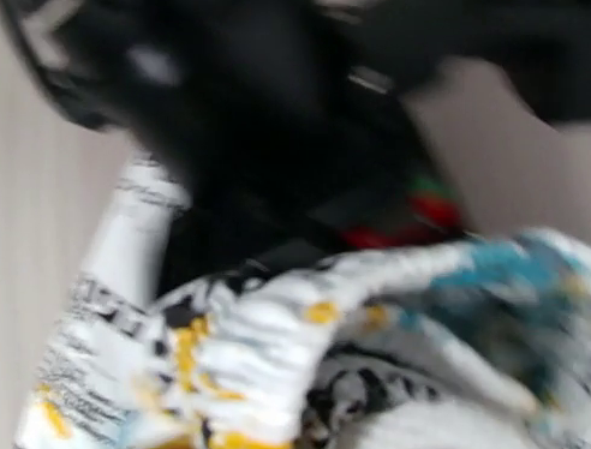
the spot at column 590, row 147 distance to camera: 7.3 in.
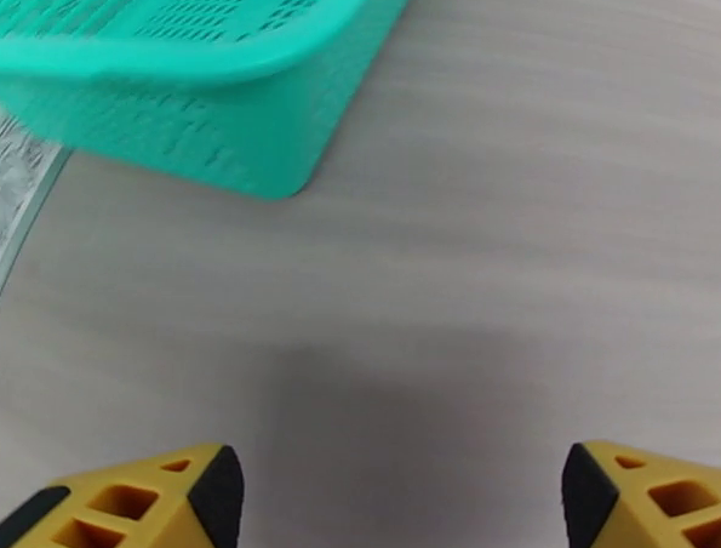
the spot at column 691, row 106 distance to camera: 10.0 in.
